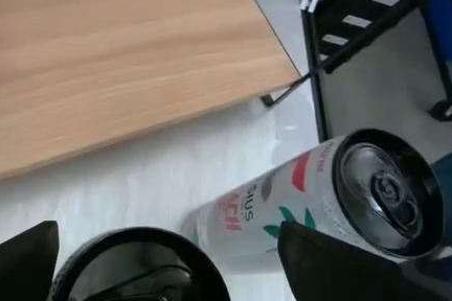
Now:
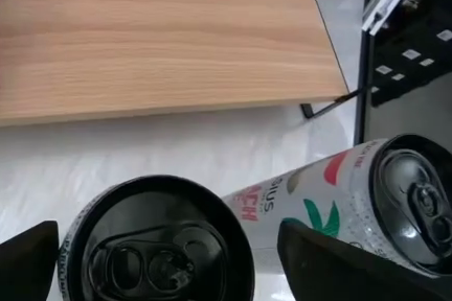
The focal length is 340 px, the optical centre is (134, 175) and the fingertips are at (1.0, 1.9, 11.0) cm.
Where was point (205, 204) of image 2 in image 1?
[177, 245]
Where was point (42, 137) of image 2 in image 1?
[17, 185]
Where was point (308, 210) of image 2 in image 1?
[284, 217]
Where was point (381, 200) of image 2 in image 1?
[347, 198]
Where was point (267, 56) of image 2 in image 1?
[218, 59]
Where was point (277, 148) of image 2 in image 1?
[247, 141]
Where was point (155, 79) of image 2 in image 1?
[116, 107]
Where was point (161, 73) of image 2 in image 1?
[121, 100]
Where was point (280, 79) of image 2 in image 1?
[235, 79]
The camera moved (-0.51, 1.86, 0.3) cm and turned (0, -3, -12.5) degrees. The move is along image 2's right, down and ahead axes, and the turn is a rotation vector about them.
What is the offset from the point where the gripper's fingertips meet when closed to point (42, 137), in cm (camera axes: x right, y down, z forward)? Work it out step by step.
In image 1: (17, 185)
Lens distortion: small
Corrected for the turn = (17, 185) rotated by (0, 3, 12.5) degrees = (37, 162)
Disparity in y = 162 - 137 = 25 px
Pixels from centre = 162 - 175 = -13 px
Depth = (focal length * move down - pixels from centre * move ahead) / disparity = (340 * 1.86 - (-13) * 0.3) / 25 = (632.4 - (-3.9)) / 25 = 636.3 / 25 = 25.5 cm
Right of the camera = (x - centre x) * depth / focal length = (42 - 134) * 25.5 / 340 = -6.9 cm
Down from the camera = (y - centre y) * depth / focal length = (137 - 175) * 25.5 / 340 = -2.9 cm
Offset = (right, down, depth) - fingertips = (-6.9, -2.9, 25.5) - (1.0, 1.9, 11.0) = (-7.9, -4.8, 14.5) cm
Is that point where the fingertips would close? no
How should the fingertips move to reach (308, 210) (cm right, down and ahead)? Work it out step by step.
In image 1: (284, 217)
Lens distortion: small
Corrected for the turn = (284, 217) rotated by (0, 3, 12.5) degrees = (293, 252)
Disparity in y = 252 - 210 = 42 px
Pixels from centre = 252 - 175 = 77 px
Depth = (focal length * move down - pixels from centre * move ahead) / disparity = (340 * 1.86 - 77 * 0.3) / 42 = (632.4 - 23.1) / 42 = 609.3 / 42 = 14.5 cm
Right of the camera = (x - centre x) * depth / focal length = (308 - 134) * 14.5 / 340 = 7.4 cm
Down from the camera = (y - centre y) * depth / focal length = (210 - 175) * 14.5 / 340 = 1.5 cm
Offset = (right, down, depth) - fingertips = (7.4, 1.5, 14.5) - (1.0, 1.9, 11.0) = (6.4, -0.4, 3.5) cm
Is that point where the fingertips would close? no
